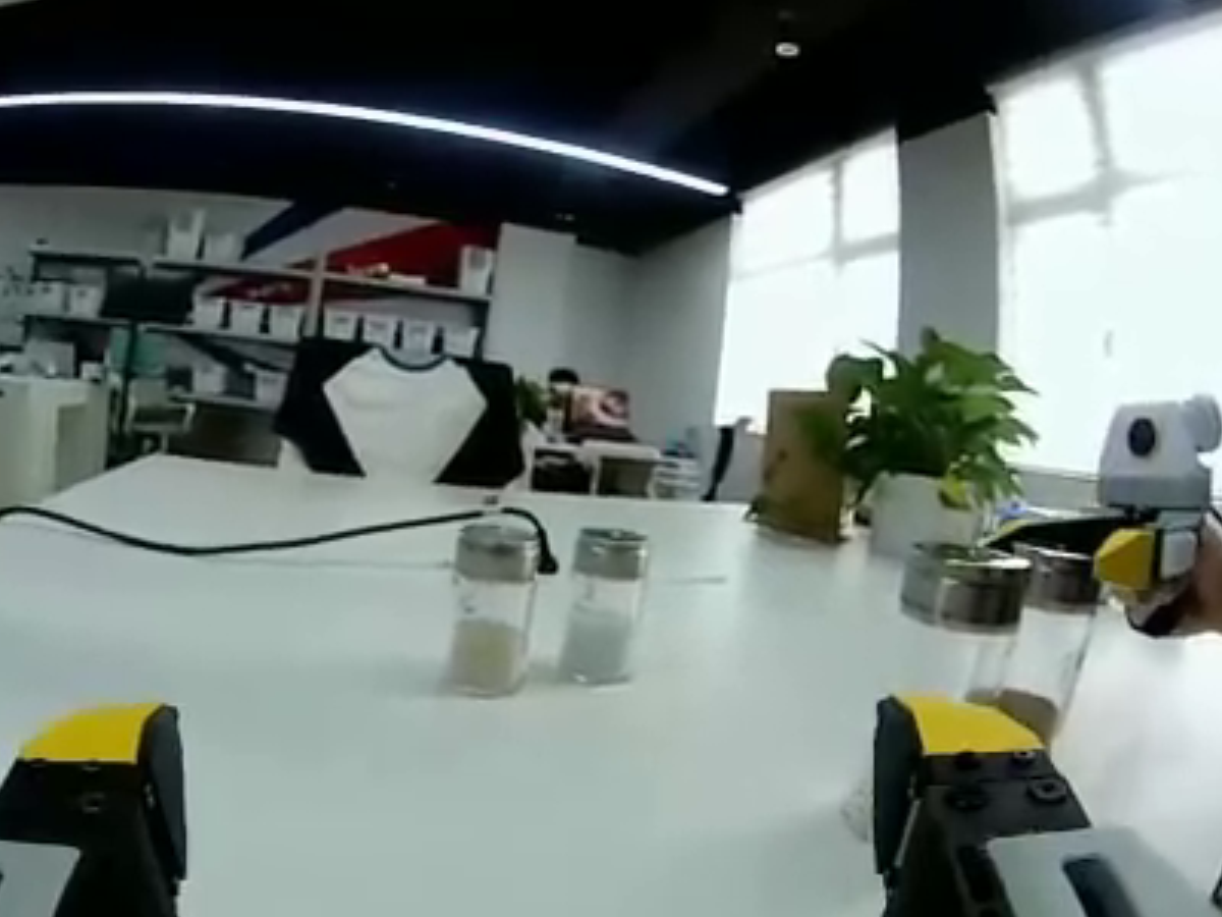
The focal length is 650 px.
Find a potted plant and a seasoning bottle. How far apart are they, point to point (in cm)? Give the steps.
Potted plant: pixel (930, 417), depth ≈ 84.0 cm
Seasoning bottle: pixel (496, 557), depth ≈ 33.4 cm
Difference in the image plane ≈ 61.7 cm
Depth difference = 84.0 - 33.4 = 50.6 cm
Straight-line distance = √(difference in the image plane² + depth difference²) = √(61.7² + 50.6²) = 79.8 cm
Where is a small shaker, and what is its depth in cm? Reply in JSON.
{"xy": [612, 557], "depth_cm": 36.8}
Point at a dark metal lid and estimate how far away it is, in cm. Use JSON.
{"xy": [973, 588], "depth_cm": 19.2}
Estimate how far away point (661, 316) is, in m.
5.288
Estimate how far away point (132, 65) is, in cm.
295.2
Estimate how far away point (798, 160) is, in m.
3.578
